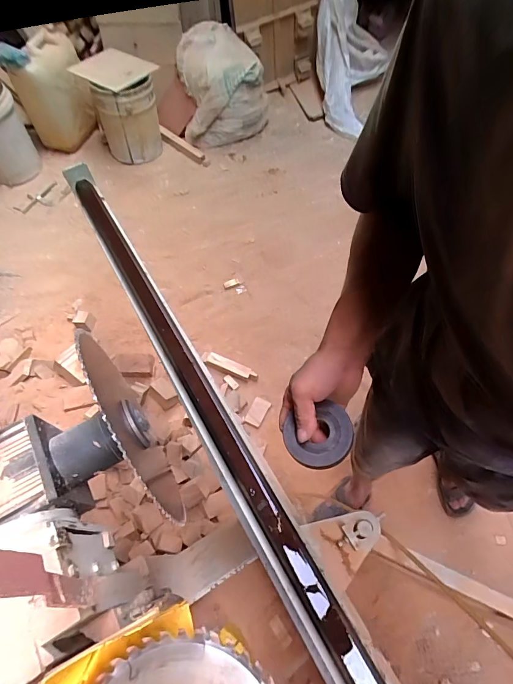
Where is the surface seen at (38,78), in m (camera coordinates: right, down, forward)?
(-0.994, -1.200, 1.730)

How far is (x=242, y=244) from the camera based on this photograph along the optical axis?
5.313 ft

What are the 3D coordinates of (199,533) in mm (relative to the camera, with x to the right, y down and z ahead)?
(-166, 561, 1115)

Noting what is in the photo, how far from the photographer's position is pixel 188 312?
1525mm

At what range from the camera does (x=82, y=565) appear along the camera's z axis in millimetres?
493

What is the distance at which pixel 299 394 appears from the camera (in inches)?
17.71

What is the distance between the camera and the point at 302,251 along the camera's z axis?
5.447 feet

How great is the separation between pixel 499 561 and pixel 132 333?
4.747 ft

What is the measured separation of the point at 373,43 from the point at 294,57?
578 millimetres

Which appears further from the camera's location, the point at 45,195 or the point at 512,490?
the point at 45,195

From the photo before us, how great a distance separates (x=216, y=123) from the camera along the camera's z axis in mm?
1600

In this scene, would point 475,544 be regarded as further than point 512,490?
Yes

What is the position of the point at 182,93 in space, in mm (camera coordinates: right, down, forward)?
(-317, -1071, 1635)

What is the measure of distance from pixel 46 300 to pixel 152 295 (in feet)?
3.42

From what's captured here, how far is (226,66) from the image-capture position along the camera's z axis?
1356 mm

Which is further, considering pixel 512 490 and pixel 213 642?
pixel 512 490

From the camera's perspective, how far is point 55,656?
41.2cm

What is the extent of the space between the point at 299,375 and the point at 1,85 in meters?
2.11

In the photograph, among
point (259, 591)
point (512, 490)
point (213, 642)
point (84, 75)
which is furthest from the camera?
point (84, 75)

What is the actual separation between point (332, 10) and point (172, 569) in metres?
2.15

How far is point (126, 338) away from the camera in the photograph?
1.48m

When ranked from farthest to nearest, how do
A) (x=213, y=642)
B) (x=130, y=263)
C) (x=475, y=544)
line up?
(x=475, y=544) → (x=130, y=263) → (x=213, y=642)

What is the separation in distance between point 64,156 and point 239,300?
116.1 centimetres
